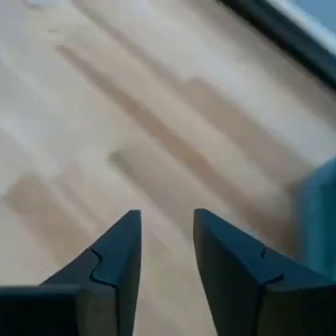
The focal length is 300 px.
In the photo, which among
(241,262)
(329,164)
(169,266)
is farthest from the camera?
(169,266)

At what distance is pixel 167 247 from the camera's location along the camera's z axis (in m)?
0.256

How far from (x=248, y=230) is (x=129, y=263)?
0.678 ft

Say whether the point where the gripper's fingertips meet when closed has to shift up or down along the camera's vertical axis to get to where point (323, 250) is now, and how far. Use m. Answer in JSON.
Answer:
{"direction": "down", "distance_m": 0.038}

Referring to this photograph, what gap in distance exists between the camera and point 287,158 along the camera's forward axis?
0.890 feet

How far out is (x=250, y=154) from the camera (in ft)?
0.888

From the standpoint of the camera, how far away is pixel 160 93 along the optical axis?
0.277 metres

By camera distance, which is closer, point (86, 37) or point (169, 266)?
point (169, 266)

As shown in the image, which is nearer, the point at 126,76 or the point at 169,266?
the point at 169,266

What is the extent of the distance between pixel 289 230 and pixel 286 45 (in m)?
0.165

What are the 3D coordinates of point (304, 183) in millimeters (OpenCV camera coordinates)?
(115, 13, 266)

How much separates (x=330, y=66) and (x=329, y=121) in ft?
0.159

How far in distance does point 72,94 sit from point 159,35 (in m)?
0.099

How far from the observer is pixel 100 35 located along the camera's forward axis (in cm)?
28.4

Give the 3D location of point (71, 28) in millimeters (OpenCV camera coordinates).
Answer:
(-94, -135, 284)

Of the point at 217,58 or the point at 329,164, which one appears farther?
the point at 217,58

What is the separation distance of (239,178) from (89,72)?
0.168 metres

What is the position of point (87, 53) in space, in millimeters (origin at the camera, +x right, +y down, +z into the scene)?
(-77, -109, 280)

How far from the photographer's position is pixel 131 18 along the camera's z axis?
0.288 m

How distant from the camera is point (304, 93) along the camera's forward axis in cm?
28.1

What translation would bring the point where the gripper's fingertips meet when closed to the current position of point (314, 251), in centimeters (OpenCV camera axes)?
(9.9, 3.9, 10.6)

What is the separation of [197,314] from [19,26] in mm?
311

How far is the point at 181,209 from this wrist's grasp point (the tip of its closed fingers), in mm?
153

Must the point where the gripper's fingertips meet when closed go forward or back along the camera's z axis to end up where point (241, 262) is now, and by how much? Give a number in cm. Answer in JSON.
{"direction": "back", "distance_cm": 4.2}

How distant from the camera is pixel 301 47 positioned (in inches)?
10.98

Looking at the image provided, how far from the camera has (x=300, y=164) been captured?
271 mm

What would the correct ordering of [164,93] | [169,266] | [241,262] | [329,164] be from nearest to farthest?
[241,262] → [329,164] → [169,266] → [164,93]
